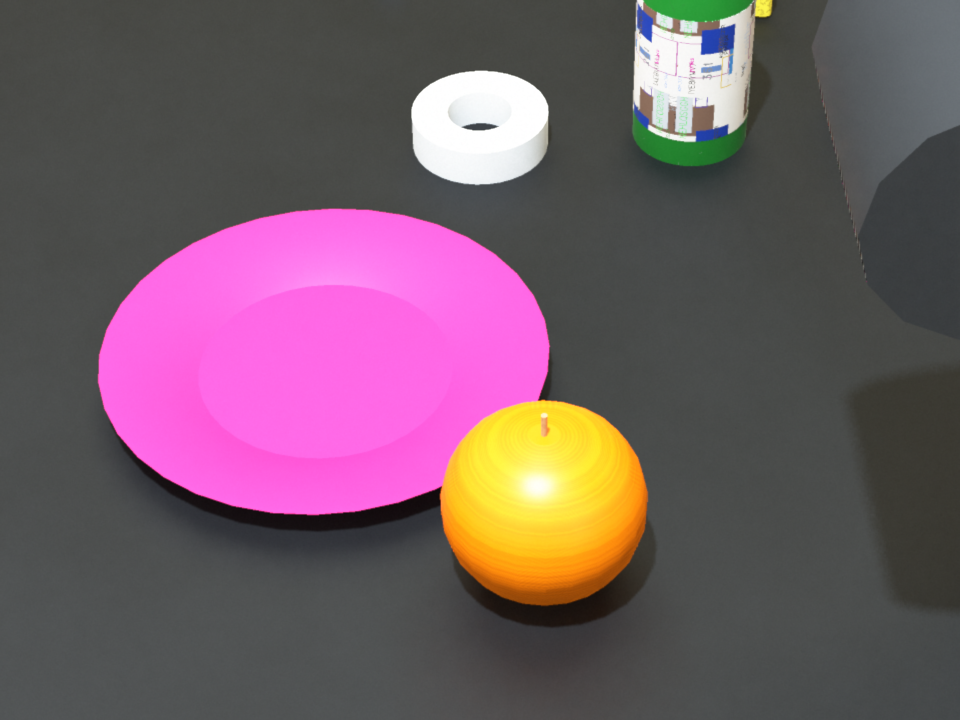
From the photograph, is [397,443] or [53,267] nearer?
[397,443]

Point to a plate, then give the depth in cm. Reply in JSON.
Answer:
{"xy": [319, 359], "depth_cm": 101.3}

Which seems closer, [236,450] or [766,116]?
[236,450]

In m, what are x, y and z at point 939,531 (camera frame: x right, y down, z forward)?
(0.188, 0.070, 0.936)

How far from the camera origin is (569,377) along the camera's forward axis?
1.01 m

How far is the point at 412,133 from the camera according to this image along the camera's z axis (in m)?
1.14

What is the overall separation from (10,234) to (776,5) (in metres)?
0.42

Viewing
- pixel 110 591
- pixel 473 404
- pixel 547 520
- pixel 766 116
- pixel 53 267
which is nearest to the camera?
pixel 547 520

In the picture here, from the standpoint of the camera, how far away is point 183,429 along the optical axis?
0.97 metres

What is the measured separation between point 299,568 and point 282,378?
10.9 cm

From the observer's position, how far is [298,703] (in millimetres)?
877

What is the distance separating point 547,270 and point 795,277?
4.49 inches

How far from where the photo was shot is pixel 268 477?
0.95 metres

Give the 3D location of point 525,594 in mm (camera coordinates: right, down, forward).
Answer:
(17, 90, 881)

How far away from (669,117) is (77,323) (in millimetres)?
297

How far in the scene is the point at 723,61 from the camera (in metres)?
1.08

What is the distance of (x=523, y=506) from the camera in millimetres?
862

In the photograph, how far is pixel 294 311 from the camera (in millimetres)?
1037
